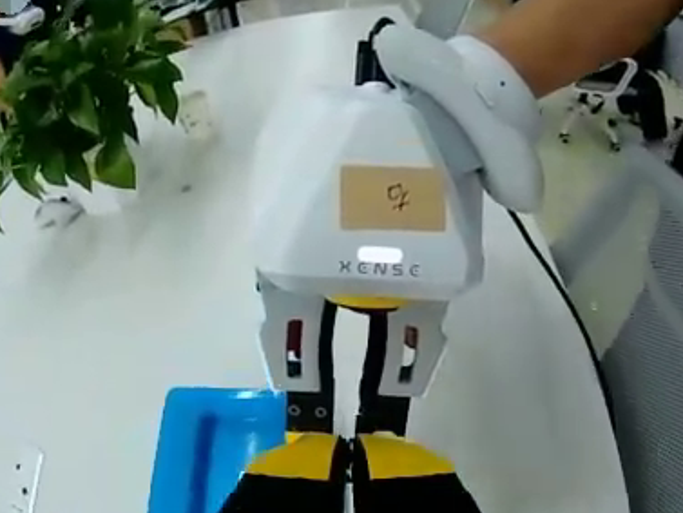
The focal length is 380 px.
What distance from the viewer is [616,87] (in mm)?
1399

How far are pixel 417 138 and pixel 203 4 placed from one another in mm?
1610

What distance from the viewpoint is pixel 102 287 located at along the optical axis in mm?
436

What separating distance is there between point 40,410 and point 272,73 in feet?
2.787

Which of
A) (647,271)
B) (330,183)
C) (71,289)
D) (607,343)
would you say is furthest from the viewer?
(71,289)

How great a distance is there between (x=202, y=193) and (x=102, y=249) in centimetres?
17.6

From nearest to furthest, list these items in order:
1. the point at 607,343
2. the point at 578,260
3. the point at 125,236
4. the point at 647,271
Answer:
the point at 647,271, the point at 607,343, the point at 578,260, the point at 125,236

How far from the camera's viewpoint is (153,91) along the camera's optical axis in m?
0.416

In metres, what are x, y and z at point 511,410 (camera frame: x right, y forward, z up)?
(0.143, 0.282, -0.129)

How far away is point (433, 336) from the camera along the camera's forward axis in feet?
0.523

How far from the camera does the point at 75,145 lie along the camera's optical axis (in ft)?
1.268

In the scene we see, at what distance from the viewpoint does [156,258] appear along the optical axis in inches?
18.09

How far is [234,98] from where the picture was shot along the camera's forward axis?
0.776 metres

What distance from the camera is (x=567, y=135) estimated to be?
1.725 metres

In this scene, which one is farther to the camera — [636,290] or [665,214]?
[636,290]

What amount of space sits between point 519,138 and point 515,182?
0.038 ft

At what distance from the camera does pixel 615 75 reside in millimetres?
1383

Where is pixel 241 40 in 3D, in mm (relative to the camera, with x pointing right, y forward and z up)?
(-351, 1164, 759)

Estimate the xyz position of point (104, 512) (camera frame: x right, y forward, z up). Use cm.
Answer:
(-22.1, 24.4, -23.4)

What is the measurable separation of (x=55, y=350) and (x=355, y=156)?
48.3cm

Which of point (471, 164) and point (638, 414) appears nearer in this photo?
point (471, 164)

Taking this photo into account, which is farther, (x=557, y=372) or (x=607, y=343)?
(x=607, y=343)
